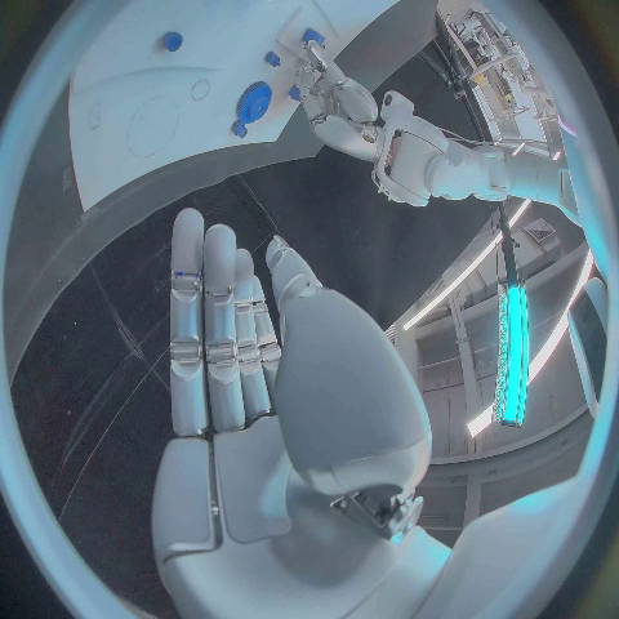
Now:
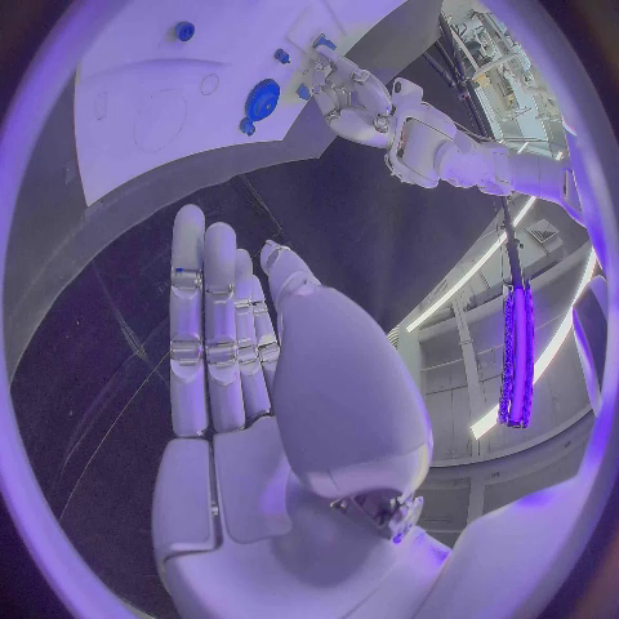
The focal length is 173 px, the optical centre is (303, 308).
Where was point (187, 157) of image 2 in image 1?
[181, 161]
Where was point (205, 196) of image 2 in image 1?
[201, 197]
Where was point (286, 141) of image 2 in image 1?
[280, 141]
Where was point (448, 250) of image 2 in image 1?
[444, 249]
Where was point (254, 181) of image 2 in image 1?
[250, 180]
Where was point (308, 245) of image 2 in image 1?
[304, 244]
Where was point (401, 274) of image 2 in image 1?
[397, 272]
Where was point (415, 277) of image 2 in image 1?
[411, 276]
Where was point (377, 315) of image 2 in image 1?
[373, 313]
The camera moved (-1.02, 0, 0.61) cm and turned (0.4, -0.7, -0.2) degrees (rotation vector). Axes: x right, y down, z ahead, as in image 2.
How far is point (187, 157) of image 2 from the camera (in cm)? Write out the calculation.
Match in image 1: (181, 161)
Lens distortion: too large to triangulate
Depth ≈ 17.7 cm
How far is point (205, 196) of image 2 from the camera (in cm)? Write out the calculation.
Match in image 1: (201, 197)
Lens distortion: too large to triangulate
Depth ≈ 73.0 cm
